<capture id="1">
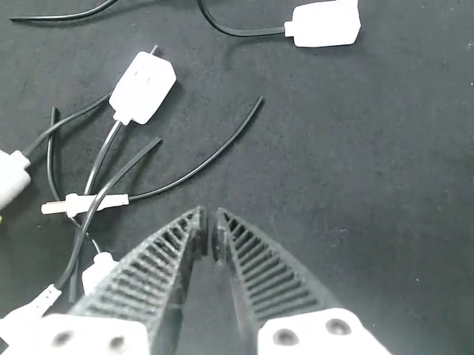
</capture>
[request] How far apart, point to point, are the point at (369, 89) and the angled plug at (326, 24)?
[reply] 0.060 m
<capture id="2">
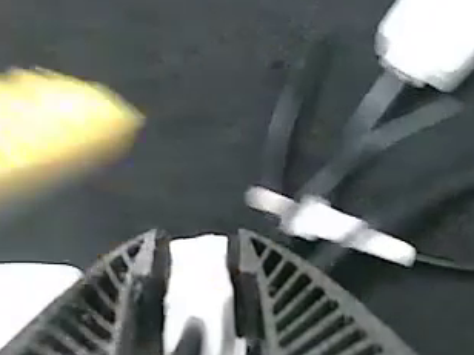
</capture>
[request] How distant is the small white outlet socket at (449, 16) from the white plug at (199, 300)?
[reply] Estimated: 0.173 m.
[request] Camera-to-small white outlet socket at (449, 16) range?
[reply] Somewhere near 0.252 m.
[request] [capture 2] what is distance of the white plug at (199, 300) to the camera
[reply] I'd say 0.124 m.
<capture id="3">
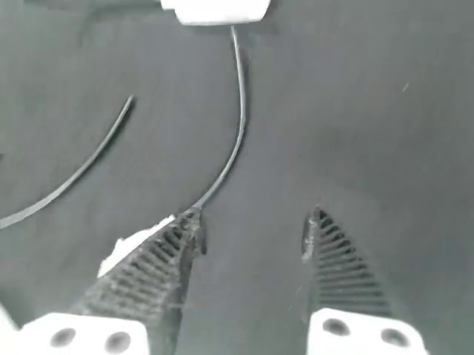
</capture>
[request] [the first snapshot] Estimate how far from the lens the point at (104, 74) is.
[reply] Estimated at 0.273 m.
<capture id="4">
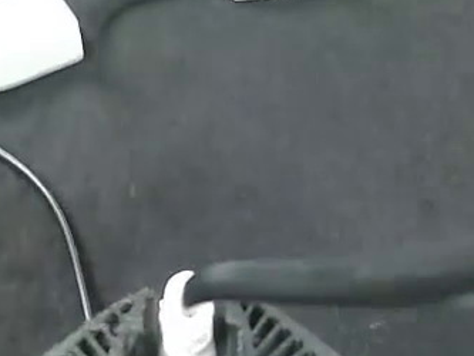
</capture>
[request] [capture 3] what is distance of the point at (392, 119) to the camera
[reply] Looks like 0.208 m.
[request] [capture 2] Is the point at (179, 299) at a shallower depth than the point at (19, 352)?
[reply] No.
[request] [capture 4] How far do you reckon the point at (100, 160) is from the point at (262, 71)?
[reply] roughly 0.073 m
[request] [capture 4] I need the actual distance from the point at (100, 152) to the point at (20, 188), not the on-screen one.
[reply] ~0.031 m
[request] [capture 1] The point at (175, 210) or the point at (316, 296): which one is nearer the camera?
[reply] That would be the point at (316, 296).
